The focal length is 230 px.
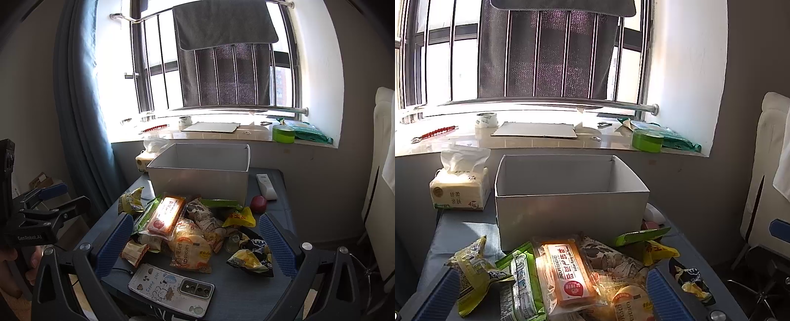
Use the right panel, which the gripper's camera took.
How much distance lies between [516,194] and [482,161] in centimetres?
12.1

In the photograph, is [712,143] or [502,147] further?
[712,143]

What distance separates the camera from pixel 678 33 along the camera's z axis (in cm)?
90.6

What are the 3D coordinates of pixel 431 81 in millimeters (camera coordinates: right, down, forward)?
(-687, -395, 789)

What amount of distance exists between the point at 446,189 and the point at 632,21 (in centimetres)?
117.7

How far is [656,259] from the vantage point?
1.174ft

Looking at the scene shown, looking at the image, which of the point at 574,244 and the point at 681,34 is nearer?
the point at 574,244

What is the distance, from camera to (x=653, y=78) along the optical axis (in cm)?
115.4

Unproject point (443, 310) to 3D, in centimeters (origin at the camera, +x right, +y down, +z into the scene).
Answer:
(-6.2, 6.2, 6.5)

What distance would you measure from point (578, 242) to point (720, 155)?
729 millimetres

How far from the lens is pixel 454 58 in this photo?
0.792m

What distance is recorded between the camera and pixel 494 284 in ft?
0.900

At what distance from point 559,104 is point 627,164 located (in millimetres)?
483

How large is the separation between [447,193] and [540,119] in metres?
0.553

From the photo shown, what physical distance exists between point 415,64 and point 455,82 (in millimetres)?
265

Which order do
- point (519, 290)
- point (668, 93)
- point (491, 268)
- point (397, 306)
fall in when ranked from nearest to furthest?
point (519, 290) < point (491, 268) < point (397, 306) < point (668, 93)

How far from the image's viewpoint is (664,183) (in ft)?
2.530

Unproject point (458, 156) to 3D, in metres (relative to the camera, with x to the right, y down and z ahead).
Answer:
(-0.324, -0.021, 0.487)

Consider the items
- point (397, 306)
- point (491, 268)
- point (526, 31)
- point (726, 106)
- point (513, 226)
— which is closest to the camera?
point (491, 268)

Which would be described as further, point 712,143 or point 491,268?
point 712,143

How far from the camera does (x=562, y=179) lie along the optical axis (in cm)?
57.8

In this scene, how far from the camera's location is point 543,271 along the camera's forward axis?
0.289m

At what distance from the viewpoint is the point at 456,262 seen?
0.853 ft
